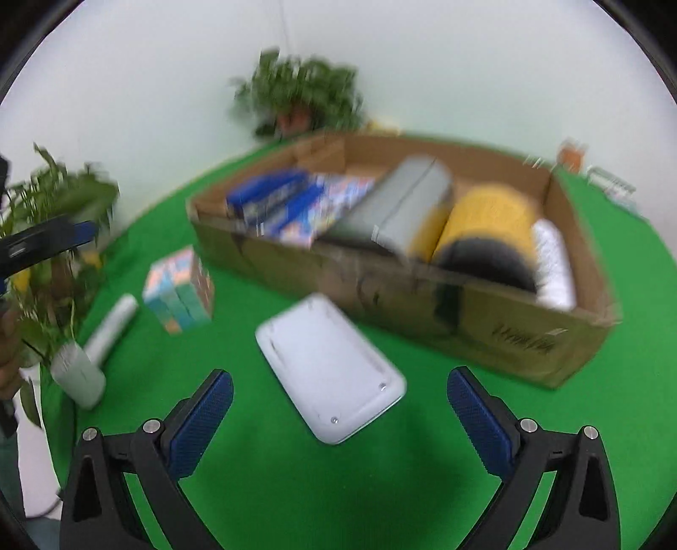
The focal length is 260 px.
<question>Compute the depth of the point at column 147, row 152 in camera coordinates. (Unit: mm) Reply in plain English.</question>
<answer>The depth is 549 millimeters.</answer>
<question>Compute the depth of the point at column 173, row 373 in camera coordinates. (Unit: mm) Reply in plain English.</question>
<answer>The depth is 196 millimeters.</answer>
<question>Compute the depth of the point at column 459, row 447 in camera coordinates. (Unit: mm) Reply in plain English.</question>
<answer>The depth is 133 millimeters.</answer>
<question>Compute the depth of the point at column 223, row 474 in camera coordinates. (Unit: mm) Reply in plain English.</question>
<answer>The depth is 136 millimeters.</answer>
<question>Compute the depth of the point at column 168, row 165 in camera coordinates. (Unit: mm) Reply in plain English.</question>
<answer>The depth is 631 millimeters.</answer>
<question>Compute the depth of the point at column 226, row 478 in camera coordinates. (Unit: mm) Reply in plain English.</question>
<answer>The depth is 133 millimeters.</answer>
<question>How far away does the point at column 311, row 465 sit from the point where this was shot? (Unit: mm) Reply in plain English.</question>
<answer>It's roughly 139 millimeters from the lens.</answer>
